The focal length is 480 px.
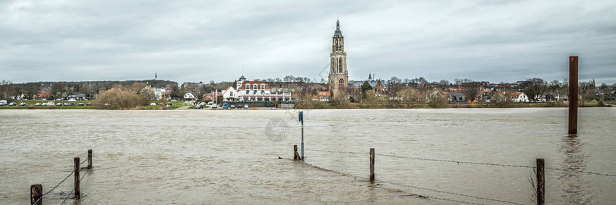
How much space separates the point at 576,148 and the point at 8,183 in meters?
23.3

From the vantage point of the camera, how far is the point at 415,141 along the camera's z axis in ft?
86.6

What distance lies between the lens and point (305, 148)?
22783mm

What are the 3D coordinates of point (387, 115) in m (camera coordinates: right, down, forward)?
(10.18, 1.73, 61.31)

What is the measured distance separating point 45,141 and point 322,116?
3585cm

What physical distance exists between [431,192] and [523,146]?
13.6 metres

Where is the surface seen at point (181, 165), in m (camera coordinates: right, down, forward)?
(-4.68, 2.35, 17.57)

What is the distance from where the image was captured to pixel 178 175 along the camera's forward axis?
15.4 meters

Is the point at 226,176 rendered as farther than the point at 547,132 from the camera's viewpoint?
No

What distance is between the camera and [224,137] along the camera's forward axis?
29815mm

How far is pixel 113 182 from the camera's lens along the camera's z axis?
14.2 metres

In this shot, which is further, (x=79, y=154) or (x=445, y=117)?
(x=445, y=117)

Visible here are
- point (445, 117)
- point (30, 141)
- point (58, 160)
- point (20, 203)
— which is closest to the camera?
point (20, 203)

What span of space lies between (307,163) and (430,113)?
2116 inches

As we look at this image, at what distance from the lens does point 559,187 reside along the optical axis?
13.3 m

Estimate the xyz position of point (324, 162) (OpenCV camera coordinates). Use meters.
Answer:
(0.62, 2.28, 18.10)

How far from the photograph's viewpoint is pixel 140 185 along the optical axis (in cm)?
1377

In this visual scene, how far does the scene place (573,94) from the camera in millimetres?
28313

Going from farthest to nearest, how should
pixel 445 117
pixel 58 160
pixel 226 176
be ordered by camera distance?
1. pixel 445 117
2. pixel 58 160
3. pixel 226 176

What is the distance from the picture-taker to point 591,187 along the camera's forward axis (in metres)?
13.3

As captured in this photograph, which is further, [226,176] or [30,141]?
[30,141]

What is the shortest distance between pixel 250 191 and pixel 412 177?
16.9ft

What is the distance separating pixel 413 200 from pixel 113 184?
8.62m
